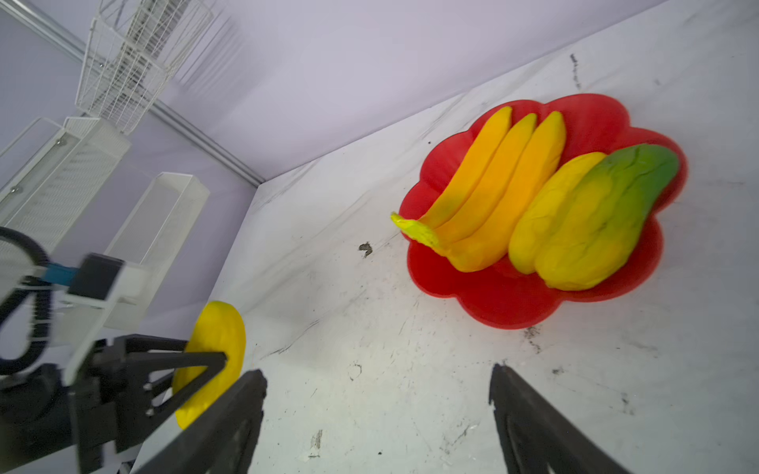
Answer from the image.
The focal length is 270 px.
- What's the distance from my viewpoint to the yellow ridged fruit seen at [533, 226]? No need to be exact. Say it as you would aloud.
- twenty-five centimetres
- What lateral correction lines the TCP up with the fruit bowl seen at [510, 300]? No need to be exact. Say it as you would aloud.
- right by thirteen centimetres
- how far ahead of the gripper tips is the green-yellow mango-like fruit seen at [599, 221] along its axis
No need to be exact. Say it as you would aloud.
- eleven centimetres
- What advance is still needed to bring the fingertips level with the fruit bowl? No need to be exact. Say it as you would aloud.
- thirteen centimetres
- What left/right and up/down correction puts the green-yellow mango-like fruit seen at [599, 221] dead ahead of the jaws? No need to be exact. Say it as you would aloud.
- right by seventeen centimetres and up by zero centimetres
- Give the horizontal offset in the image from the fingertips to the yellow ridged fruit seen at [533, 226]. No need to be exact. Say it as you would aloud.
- right by fifteen centimetres
